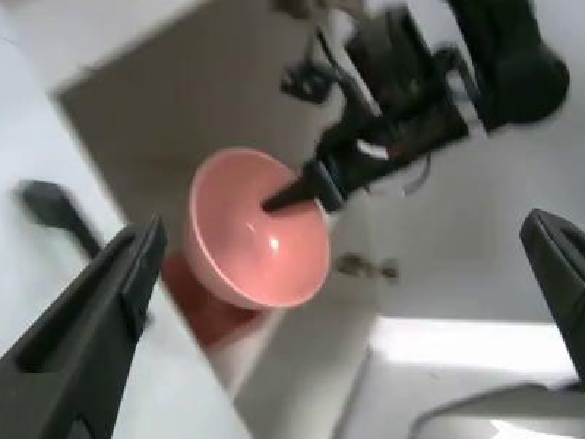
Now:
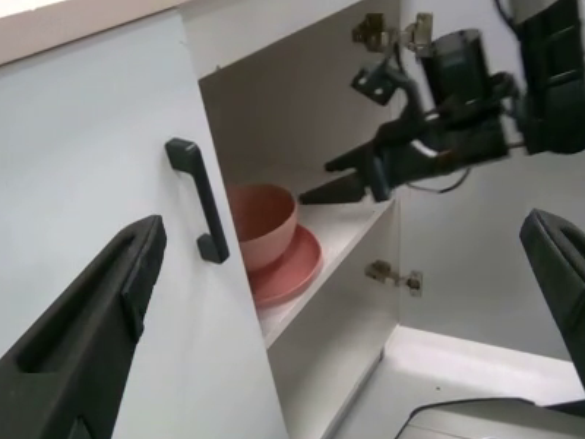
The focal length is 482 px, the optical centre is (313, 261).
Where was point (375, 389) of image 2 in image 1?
[368, 391]
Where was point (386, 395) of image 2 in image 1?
[382, 395]
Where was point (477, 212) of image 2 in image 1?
[446, 185]
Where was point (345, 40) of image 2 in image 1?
[263, 10]
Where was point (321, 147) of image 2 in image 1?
[260, 140]
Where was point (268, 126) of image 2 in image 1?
[197, 127]
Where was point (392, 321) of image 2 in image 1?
[373, 313]
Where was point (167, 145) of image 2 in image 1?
[19, 192]
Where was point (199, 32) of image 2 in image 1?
[33, 24]
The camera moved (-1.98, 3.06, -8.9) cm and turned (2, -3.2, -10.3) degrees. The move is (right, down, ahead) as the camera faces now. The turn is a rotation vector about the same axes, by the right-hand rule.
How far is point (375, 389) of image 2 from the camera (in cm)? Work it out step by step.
In image 1: (368, 391)
Lens distortion: small
Corrected for the turn = (368, 391) rotated by (-2, 3.2, 10.3) degrees = (370, 420)
Shift in y = 420 - 389 = 31 px
Pixels from centre = 420 - 261 = 159 px
Depth = (focal length × move down - pixels from centre × move ahead) / shift = (482 × 3.06 - 159 × (-8.9)) / 31 = (1474.92 - (-1415.1)) / 31 = 2890.02 / 31 = 93.2 cm
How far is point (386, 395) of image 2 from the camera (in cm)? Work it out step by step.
In image 1: (382, 395)
Lens distortion: small
Corrected for the turn = (382, 395) rotated by (-2, 3.2, 10.3) degrees = (383, 427)
Shift in y = 427 - 395 = 32 px
Pixels from centre = 427 - 261 = 166 px
Depth = (focal length × move down - pixels from centre × move ahead) / shift = (482 × 3.06 - 166 × (-8.9)) / 32 = (1474.92 - (-1477.4)) / 32 = 2952.32 / 32 = 92.3 cm
